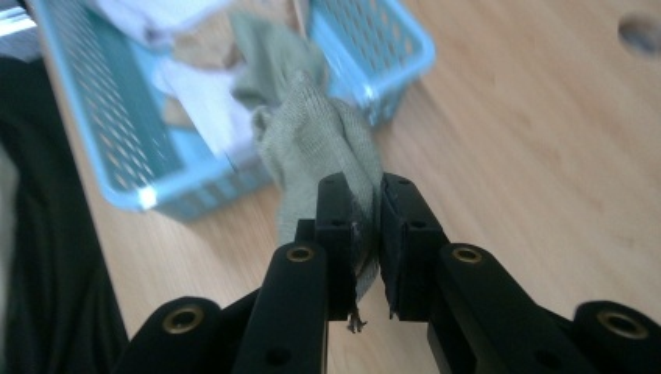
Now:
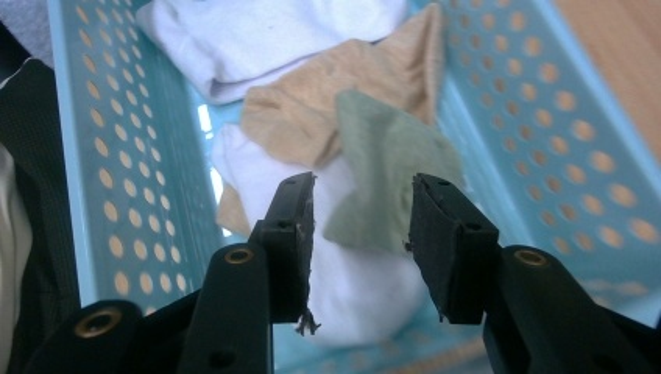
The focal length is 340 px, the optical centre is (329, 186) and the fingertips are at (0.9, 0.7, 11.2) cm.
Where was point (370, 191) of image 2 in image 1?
[258, 75]
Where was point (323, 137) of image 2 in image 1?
[227, 49]
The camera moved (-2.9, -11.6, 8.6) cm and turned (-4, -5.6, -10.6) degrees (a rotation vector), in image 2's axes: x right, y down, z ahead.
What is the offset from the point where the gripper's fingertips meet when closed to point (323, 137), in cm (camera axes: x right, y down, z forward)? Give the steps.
Match in image 1: (227, 49)
Lens distortion: small
Without the rotation = (227, 49) rotated by (4, 5.6, 10.6) degrees = (289, 10)
Shift in y = 10 - 137 = -127 px
Pixels from centre = 10 - 186 = -176 px
Depth = (focal length * move down - pixels from centre * move ahead) / shift = (340 * (-11.6) - (-176) * 8.6) / (-127) = (-3944 - (-1513.6)) / (-127) = -2430.4 / (-127) = 19.1 cm
Right of the camera = (x - centre x) * depth / focal length = (323 - 329) * 19.1 / 340 = -0.3 cm
Down from the camera = (y - centre y) * depth / focal length = (137 - 186) * 19.1 / 340 = -2.8 cm
Offset = (right, down, depth) - fingertips = (-0.3, -2.8, 19.1) - (0.9, 0.7, 11.2) = (-1.2, -3.5, 7.9) cm
Is that point where the fingertips would close? no
